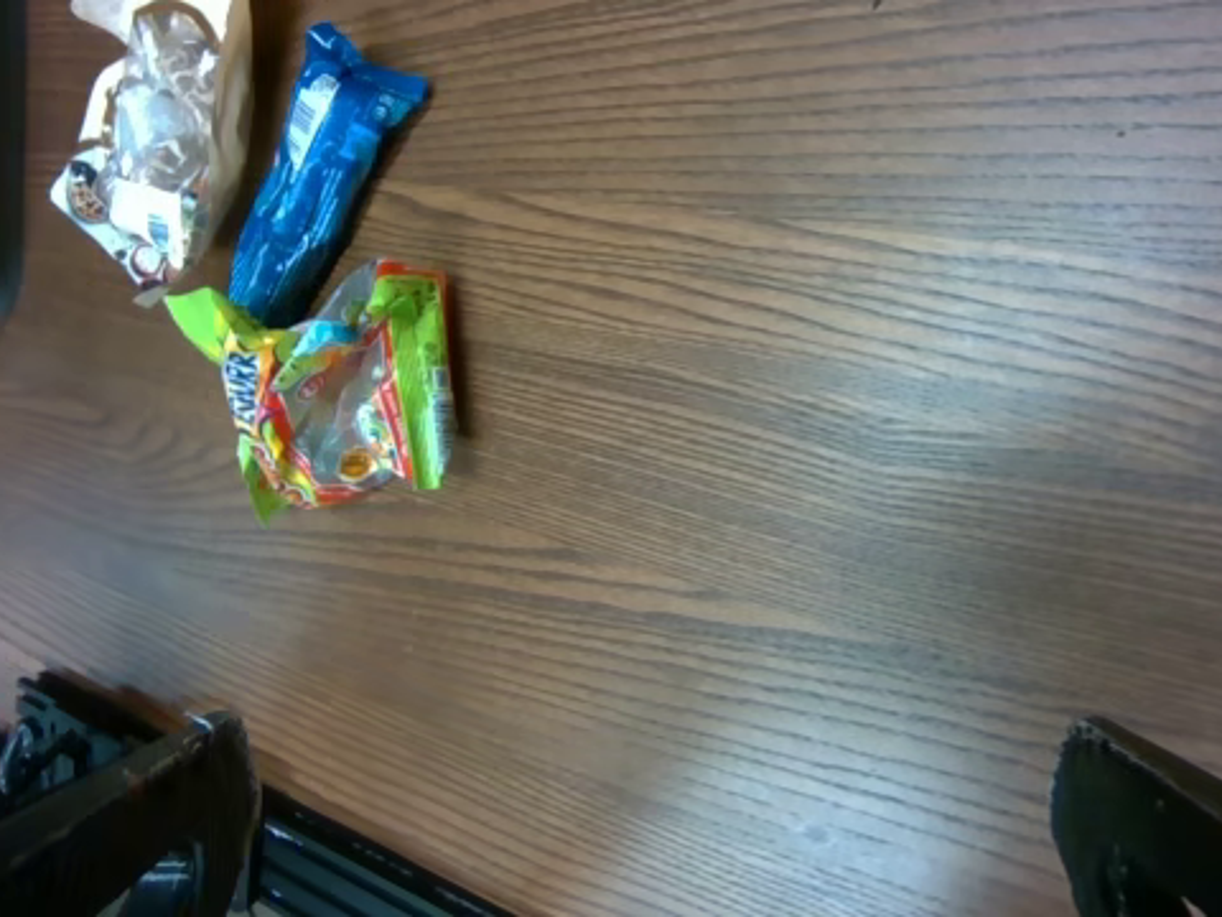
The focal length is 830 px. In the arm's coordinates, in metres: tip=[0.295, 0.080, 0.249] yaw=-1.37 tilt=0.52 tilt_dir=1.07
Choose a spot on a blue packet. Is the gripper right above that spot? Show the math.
Blue packet: at (355, 100)
Spot straight below the gripper: (913, 482)
Gap right in the picture ≈ -0.259 m
Gap up in the picture ≈ 0.173 m
Picture right, in the arm's axes = (cos(yaw), sin(yaw)) = (cos(-1.37), sin(-1.37)) = (0.199, -0.980)
Picture up, in the arm's axes = (-sin(yaw), cos(yaw)) = (0.980, 0.199)
Move = gap right * picture right + gap up * picture up = -0.259 * (0.199, -0.980) + 0.173 * (0.980, 0.199) = (0.118, 0.288) m
Target = tip + move = (0.295, 0.080) + (0.118, 0.288) = (0.413, 0.368) m
Length of the move = sqrt(0.118^2 + 0.288^2) = 0.311 m
Lined up (within 0.02 m)? 0.311 >= 0.02, so no
